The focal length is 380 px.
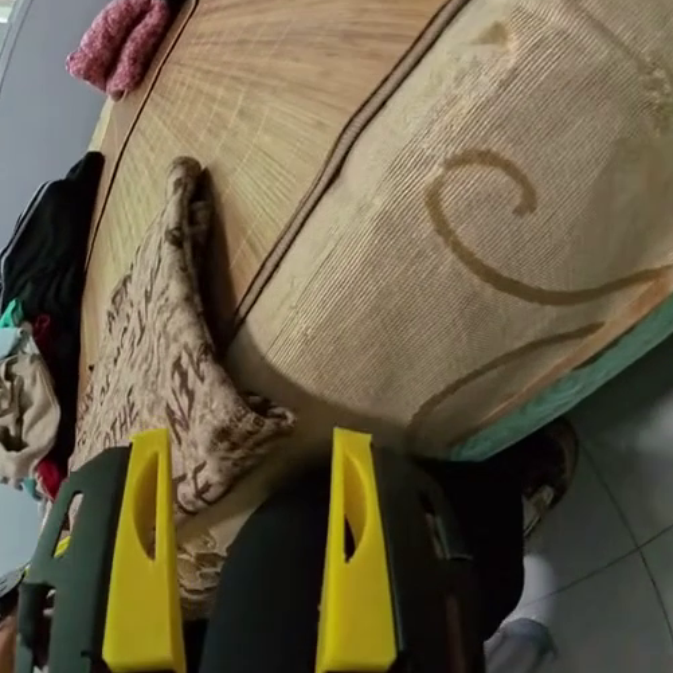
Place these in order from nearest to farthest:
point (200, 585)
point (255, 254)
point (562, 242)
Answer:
point (562, 242)
point (255, 254)
point (200, 585)

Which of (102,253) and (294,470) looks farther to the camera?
(102,253)

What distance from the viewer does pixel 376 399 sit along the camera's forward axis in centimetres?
19.3

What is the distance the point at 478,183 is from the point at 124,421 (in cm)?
30.4

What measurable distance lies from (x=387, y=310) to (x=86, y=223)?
0.983m

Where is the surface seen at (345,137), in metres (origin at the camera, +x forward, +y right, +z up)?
(0.173, 0.008, 0.094)

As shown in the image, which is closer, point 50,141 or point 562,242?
point 562,242

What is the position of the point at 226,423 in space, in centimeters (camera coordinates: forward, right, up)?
(17.1, -5.2, -4.0)

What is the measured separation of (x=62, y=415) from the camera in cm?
70.1

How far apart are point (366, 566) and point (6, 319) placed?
1031 mm

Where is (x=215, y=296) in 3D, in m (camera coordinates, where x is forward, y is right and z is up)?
(0.235, -0.075, 0.028)

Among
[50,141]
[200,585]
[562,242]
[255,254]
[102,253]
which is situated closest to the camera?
[562,242]

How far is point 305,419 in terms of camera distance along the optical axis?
196 mm

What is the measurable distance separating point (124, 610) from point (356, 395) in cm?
15.2

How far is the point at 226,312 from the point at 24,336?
2.556ft

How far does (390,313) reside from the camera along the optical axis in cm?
17.4

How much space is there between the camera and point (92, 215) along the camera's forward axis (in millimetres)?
858

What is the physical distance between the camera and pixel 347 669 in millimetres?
48

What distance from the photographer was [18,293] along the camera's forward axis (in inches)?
29.68

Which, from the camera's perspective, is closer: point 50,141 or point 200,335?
point 200,335

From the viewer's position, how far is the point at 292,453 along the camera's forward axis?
205 mm

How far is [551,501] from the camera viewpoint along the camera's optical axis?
21.04 inches
